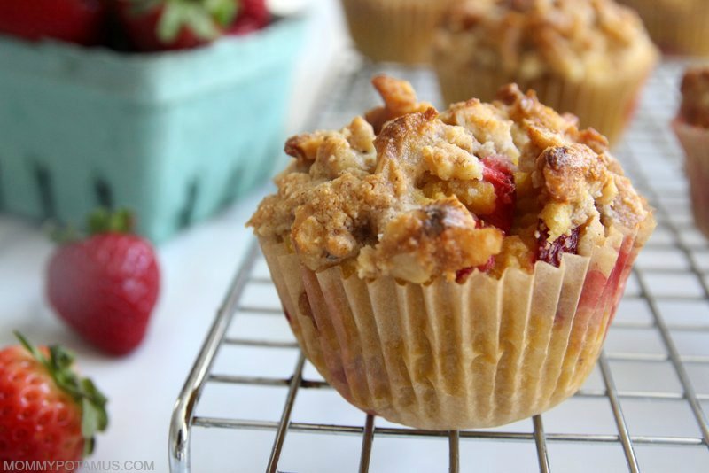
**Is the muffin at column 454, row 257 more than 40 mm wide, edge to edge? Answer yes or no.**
yes

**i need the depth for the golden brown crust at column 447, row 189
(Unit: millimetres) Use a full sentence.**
From where the picture was taken, the golden brown crust at column 447, row 189 is about 205 mm away.

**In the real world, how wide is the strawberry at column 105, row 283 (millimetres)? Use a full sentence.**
A grasp on the strawberry at column 105, row 283 requires a jaw opening of about 28 mm.

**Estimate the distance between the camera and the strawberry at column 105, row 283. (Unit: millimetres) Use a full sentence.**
Measured from the camera, the strawberry at column 105, row 283 is 288 mm away.

